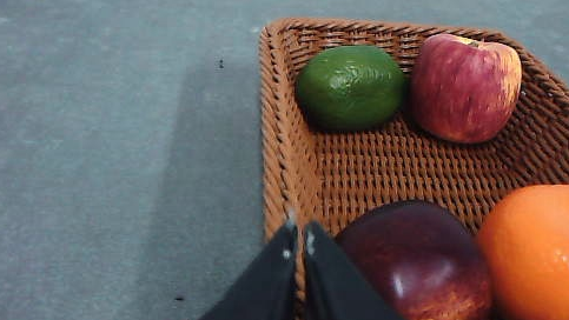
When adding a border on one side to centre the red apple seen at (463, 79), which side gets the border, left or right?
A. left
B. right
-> B. right
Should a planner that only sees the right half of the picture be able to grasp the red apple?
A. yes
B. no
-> A. yes
